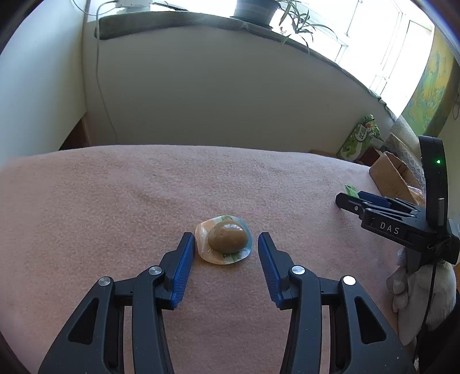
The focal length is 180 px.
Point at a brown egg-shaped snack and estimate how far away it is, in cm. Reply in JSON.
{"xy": [227, 236], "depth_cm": 12.1}
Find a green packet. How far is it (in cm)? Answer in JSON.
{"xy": [366, 130], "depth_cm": 62.8}
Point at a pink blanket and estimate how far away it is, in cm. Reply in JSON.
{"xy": [86, 215], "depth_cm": 11.3}
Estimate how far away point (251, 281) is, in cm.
11.8
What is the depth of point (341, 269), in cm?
13.8
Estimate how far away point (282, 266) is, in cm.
8.1
